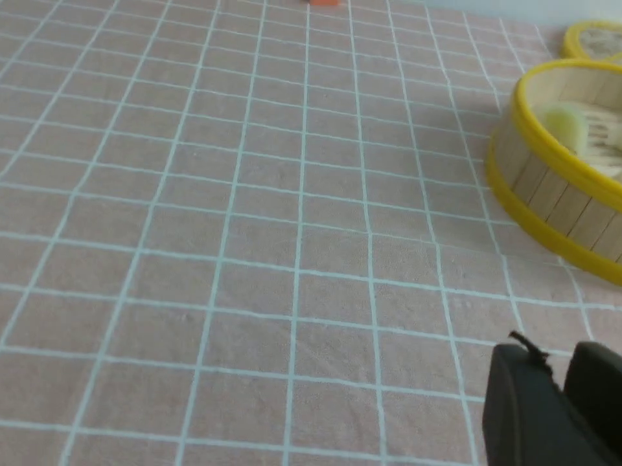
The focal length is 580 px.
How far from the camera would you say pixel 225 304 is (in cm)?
33.4

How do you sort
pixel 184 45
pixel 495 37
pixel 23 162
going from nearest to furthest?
pixel 23 162 → pixel 184 45 → pixel 495 37

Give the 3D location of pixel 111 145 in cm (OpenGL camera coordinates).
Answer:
(-14.3, 6.3, -42.5)

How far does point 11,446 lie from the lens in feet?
0.836

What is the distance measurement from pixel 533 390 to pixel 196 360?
233mm

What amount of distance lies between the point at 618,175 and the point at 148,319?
1.131 ft

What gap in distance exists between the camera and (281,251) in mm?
375

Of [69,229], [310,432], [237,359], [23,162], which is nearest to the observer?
[310,432]

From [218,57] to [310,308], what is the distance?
0.305 metres

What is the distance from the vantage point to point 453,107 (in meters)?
0.559

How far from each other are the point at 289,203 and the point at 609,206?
21.5 cm

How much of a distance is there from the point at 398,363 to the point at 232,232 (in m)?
0.135

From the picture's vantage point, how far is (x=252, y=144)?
0.458 m

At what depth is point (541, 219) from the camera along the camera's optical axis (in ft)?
1.395

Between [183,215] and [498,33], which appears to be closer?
[183,215]

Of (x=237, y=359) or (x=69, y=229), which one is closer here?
(x=237, y=359)

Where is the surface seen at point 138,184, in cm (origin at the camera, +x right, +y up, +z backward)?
(-11.6, 3.3, -39.8)

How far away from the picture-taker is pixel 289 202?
413 mm

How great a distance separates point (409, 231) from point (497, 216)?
0.082 metres

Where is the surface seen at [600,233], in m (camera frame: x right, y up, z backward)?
(0.198, -0.001, -0.399)

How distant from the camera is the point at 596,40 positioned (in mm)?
683

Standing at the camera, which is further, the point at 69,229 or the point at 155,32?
the point at 155,32

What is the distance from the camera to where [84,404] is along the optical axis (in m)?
0.275
